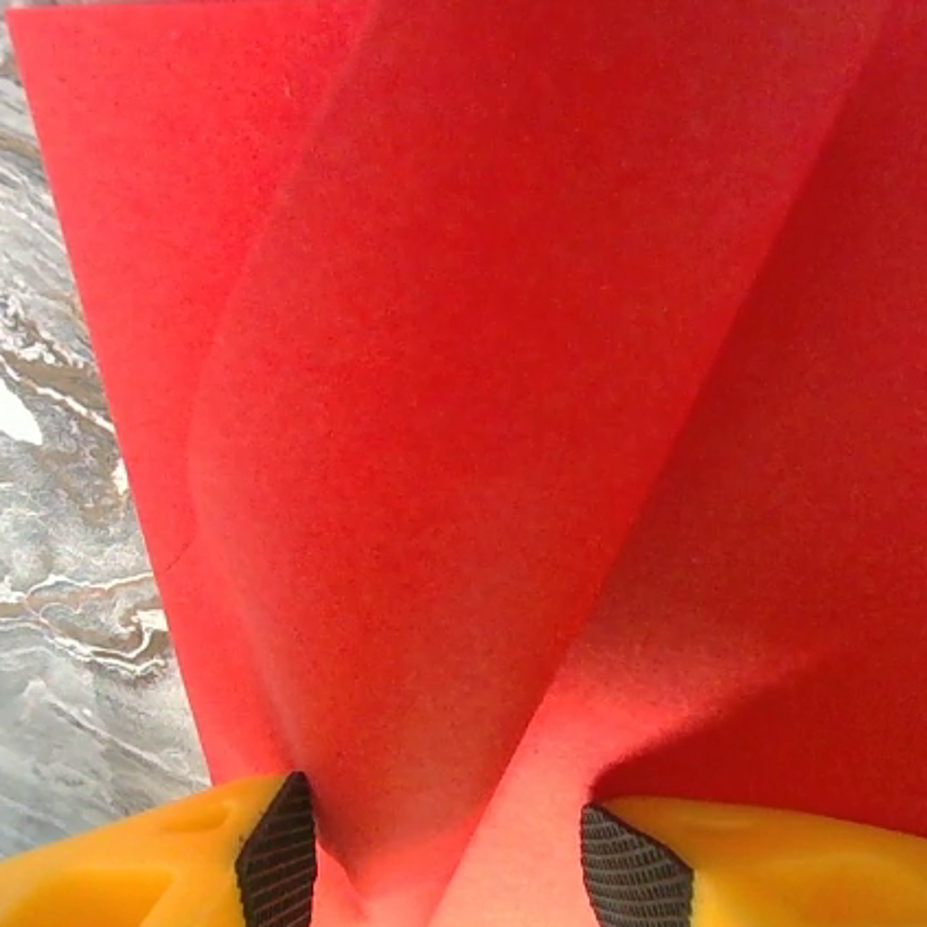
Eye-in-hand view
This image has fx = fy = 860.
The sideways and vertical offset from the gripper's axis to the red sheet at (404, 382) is 5 mm left and 53 mm up.
